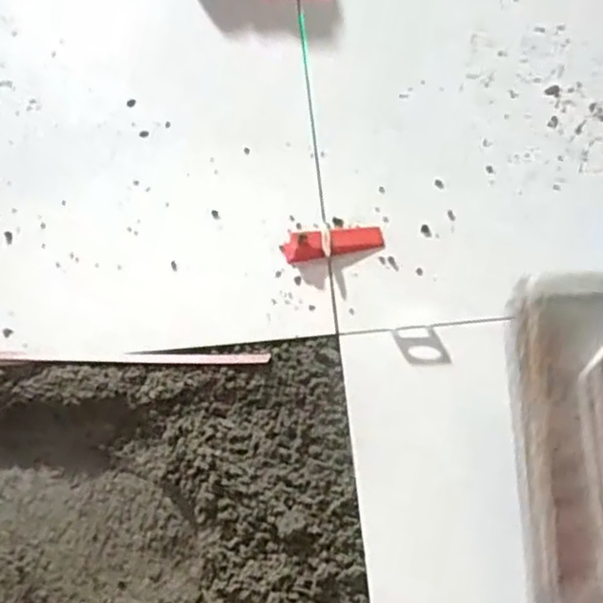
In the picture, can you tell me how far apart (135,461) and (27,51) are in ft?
1.618

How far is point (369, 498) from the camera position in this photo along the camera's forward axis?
19.93 inches

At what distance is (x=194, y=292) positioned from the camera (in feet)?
1.997

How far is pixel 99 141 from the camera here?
0.707m

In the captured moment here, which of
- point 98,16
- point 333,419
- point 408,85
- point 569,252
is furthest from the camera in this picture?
point 98,16

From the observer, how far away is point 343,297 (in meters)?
0.597

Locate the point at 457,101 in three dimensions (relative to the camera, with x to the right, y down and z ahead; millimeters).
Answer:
(154, -197, 706)

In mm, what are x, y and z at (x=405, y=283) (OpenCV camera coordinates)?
(88, -15, 602)

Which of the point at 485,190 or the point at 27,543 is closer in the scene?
the point at 27,543

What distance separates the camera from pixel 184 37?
2.599ft

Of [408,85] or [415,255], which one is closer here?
[415,255]

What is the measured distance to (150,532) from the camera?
52.4 centimetres

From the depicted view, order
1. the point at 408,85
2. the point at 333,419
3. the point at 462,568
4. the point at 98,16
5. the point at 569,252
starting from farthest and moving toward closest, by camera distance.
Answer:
1. the point at 98,16
2. the point at 408,85
3. the point at 569,252
4. the point at 333,419
5. the point at 462,568

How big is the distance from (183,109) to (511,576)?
0.531 m

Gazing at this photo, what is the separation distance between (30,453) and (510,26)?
63.5cm

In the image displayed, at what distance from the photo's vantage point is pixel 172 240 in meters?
0.641

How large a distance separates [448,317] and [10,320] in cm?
36.6

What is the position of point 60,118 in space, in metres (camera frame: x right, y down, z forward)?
(-0.244, -0.185, 0.731)

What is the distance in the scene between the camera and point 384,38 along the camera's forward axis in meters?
0.760

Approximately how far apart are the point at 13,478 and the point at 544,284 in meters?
0.425

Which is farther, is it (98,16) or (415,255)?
(98,16)

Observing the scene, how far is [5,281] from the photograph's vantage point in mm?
626

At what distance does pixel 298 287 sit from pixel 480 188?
0.193 m
